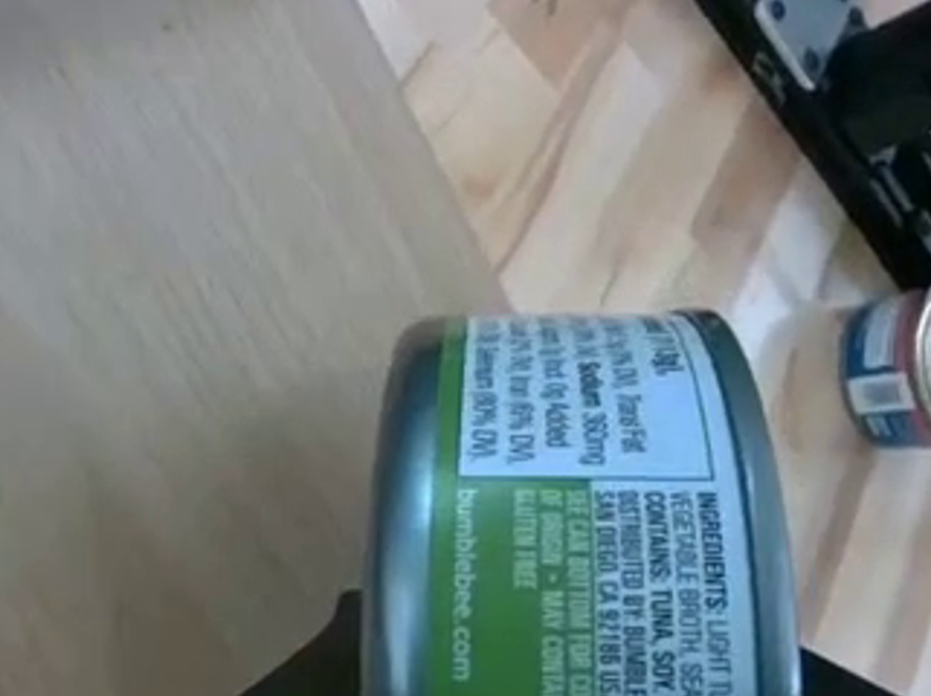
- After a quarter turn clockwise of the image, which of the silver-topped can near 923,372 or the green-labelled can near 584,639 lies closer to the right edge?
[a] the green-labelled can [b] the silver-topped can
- b
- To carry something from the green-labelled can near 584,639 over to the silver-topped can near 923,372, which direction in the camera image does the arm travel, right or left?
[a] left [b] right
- b
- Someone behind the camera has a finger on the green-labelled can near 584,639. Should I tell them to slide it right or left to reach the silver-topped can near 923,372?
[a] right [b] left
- a
